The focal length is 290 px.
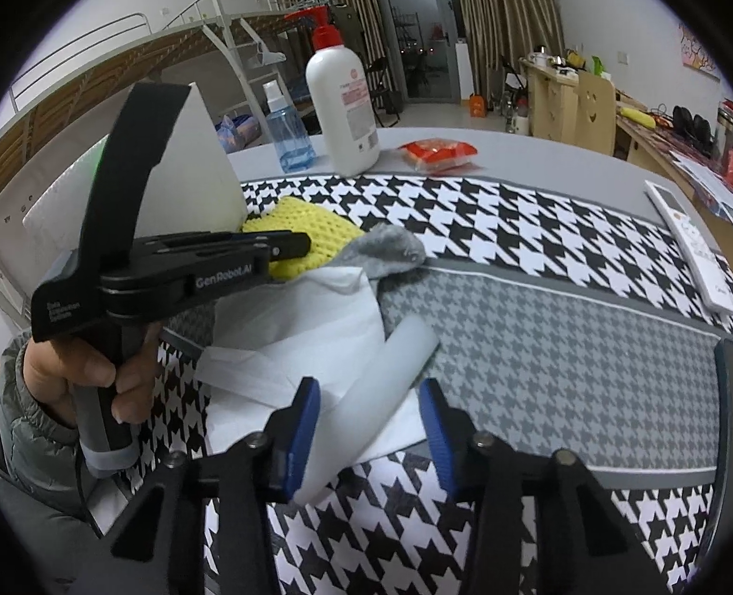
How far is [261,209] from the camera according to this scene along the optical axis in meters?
0.295

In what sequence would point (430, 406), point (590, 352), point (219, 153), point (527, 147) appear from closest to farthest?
point (430, 406), point (590, 352), point (219, 153), point (527, 147)

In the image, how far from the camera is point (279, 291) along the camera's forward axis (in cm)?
17.0

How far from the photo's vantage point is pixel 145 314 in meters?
0.081

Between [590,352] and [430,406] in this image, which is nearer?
[430,406]

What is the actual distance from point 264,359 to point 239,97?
11.234ft

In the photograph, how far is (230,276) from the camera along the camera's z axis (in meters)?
0.111

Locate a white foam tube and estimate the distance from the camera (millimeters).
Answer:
[378,386], 130 millimeters

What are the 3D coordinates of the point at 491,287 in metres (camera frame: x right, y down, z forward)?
(0.076, -0.007, 0.165)

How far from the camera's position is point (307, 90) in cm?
244.0

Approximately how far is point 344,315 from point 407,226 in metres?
0.103

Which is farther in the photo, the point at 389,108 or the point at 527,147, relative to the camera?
the point at 389,108

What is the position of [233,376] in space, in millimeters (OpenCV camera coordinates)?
(-72, 42, 141)

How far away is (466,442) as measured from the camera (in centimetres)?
7.5

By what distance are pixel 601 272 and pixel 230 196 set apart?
1.043 ft

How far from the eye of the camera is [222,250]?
0.124 metres

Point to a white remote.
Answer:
(693,245)

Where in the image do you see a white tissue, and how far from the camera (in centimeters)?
(303,320), 15.6 centimeters

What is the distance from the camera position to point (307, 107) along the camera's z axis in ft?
7.291

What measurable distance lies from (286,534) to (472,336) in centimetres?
13.9
